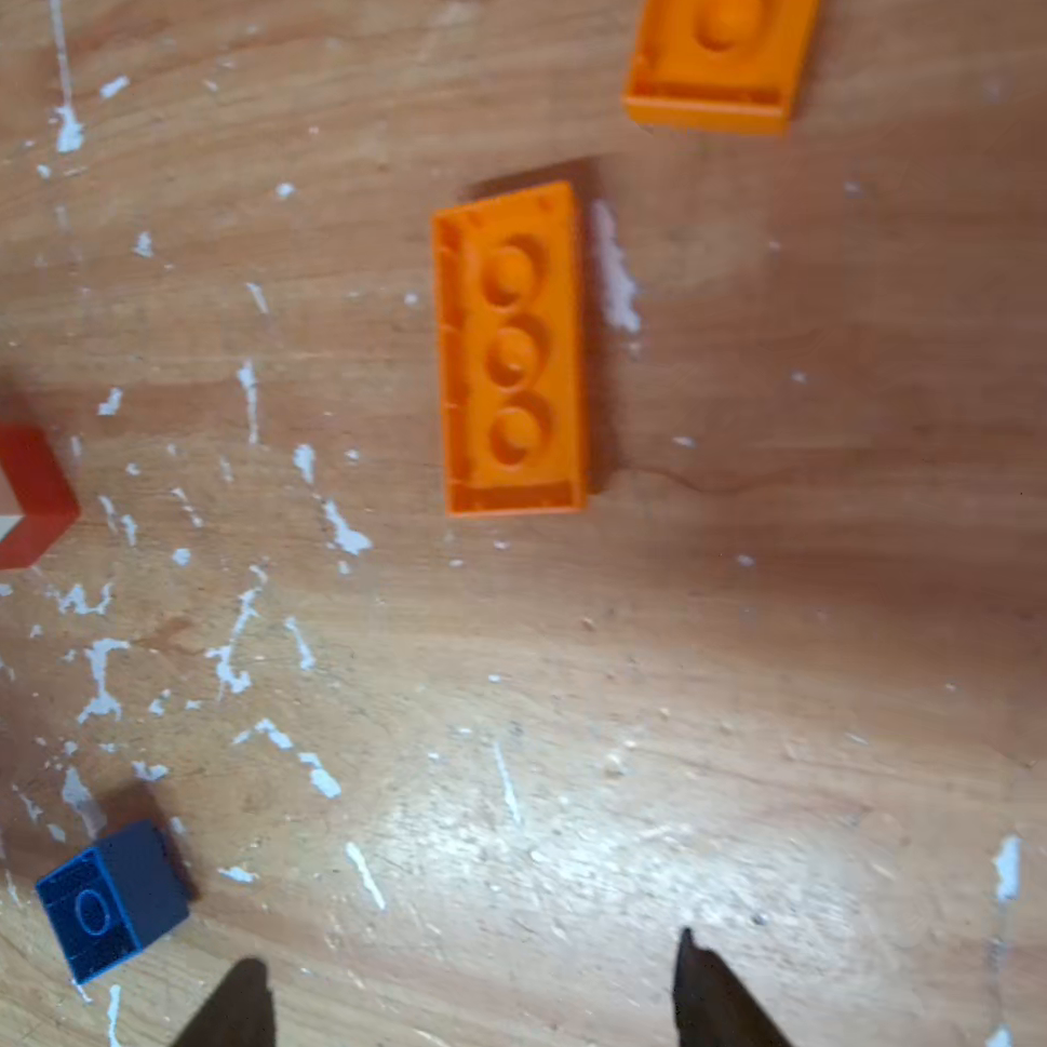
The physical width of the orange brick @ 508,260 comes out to 1.3in.
